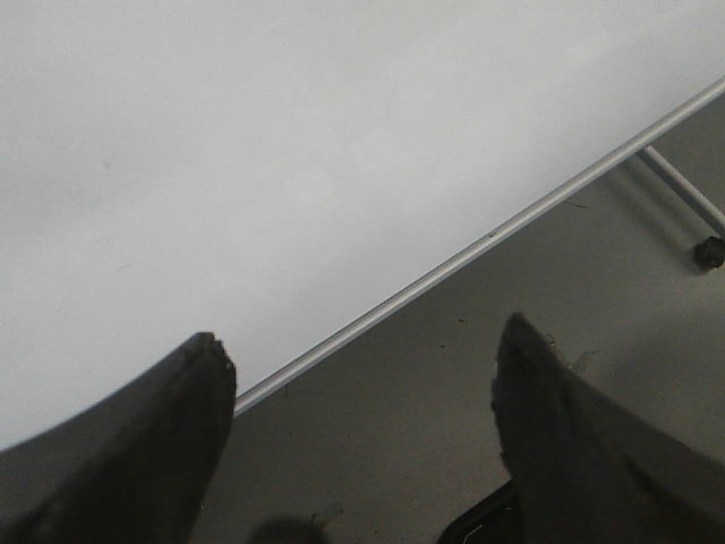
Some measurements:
What depth would a depth sensor at the camera report for point (588, 364)? In meters, please. Roughly is fine. About 1.17 m.
Point (159, 105) is less than 0.2 m from camera, true? Reply YES or NO. NO.
Which one is more in the foreground, point (446, 398) or point (453, 258)? Point (453, 258).
What is the depth value of point (68, 237)? In meters, please. Roughly is fine. About 0.33 m.
